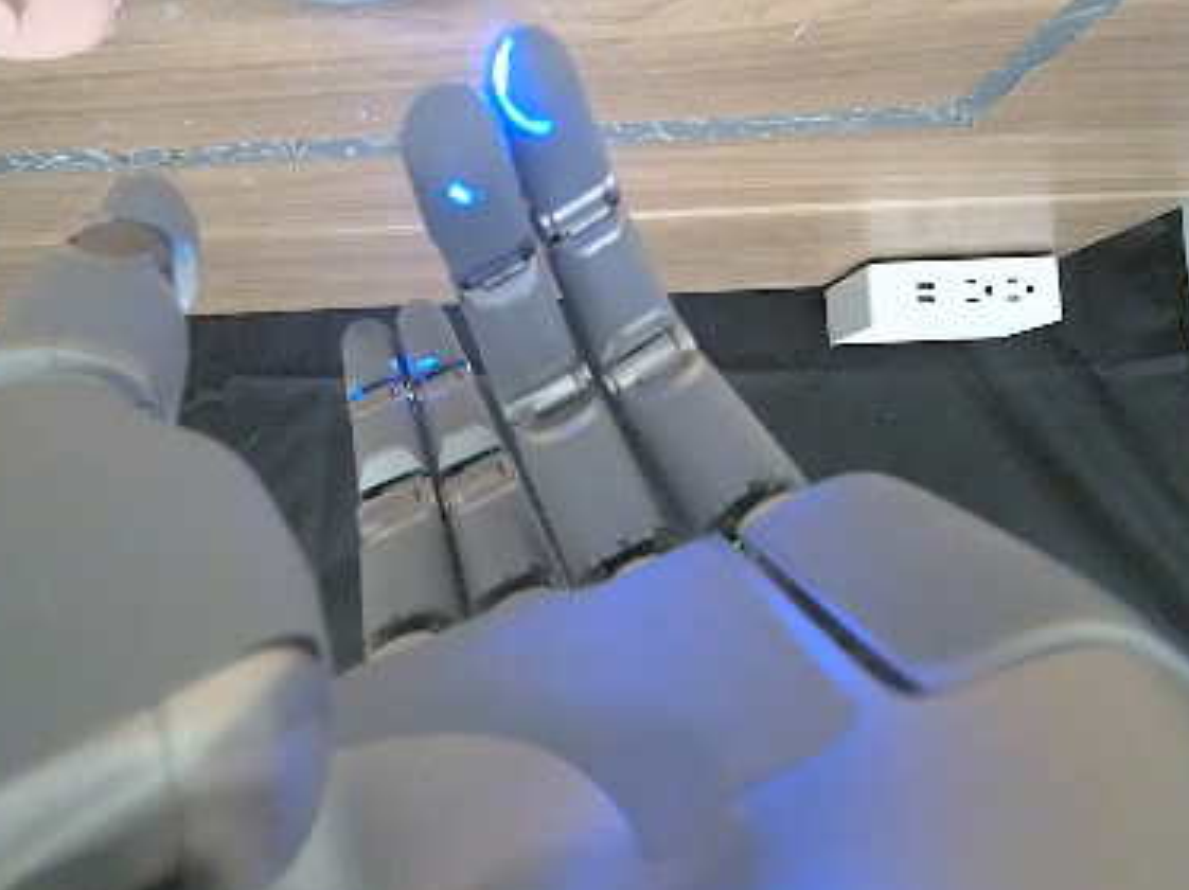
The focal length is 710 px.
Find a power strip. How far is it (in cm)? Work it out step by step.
Position in the image: (920, 300)
Edge pixels: (941, 262), (945, 338)
Size in the image = √((945 − 941)² + (338 − 262)²) = 76 px
Physical size ≈ 5.6 cm
Depth = focal length × physical size / size in the image = 710 × 5.6 / 76 = 52.3 cm
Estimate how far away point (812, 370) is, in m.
0.573
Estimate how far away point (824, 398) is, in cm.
57.0
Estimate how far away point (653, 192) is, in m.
0.381
